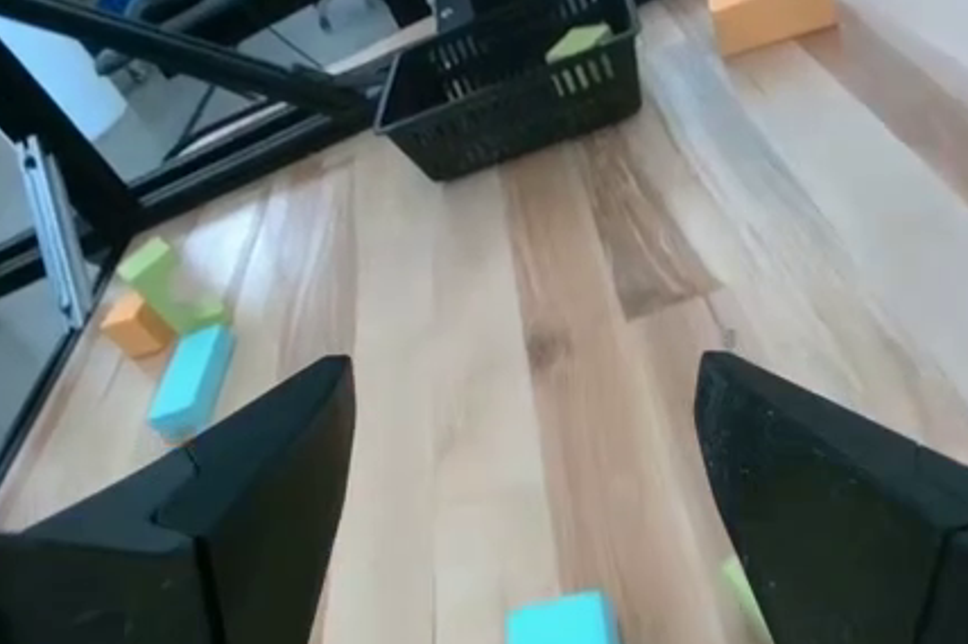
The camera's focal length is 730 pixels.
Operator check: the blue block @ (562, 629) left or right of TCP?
Right.
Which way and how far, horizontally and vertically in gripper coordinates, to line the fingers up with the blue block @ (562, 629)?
17 millimeters right, 110 millimeters down.
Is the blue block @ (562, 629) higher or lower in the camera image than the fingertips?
Lower.
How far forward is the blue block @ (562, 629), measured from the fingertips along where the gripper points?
57 millimeters forward.
